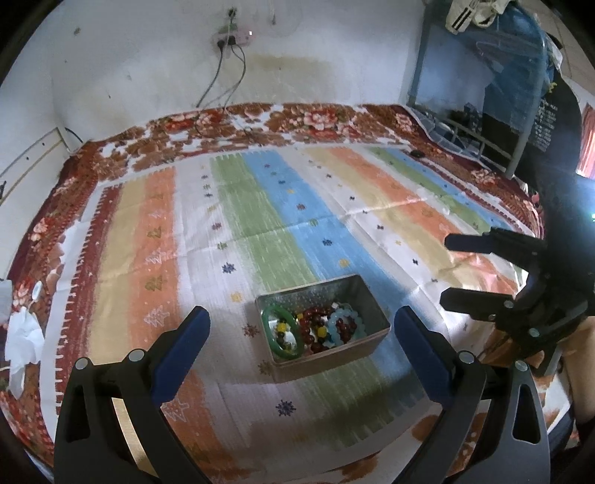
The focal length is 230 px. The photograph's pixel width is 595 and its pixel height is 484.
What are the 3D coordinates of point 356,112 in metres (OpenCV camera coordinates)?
(0.295, -0.718, 1.056)

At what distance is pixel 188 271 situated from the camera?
1.149 feet

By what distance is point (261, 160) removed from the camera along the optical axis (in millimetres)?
683

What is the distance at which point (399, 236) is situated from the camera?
1.554 ft

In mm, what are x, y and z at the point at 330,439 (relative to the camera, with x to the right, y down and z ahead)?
(34, 225, 194)

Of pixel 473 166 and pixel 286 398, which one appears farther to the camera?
pixel 473 166

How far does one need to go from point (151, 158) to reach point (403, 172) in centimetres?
91.8

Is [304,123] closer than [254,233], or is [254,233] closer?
[254,233]

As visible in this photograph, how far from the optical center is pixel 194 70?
29.43 inches

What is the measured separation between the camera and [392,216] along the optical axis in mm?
531

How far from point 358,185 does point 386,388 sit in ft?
1.694

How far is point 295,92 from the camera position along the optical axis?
1.018 m

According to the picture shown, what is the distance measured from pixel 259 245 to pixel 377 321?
0.246 m

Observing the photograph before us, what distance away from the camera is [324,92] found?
3.503 ft

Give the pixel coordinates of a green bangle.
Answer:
[277, 335]

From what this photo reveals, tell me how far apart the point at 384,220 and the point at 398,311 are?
1.443ft

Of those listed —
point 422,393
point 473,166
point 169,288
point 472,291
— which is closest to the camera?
point 472,291

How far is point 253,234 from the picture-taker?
434 millimetres

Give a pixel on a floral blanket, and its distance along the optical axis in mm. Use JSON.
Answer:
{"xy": [298, 123], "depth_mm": 944}
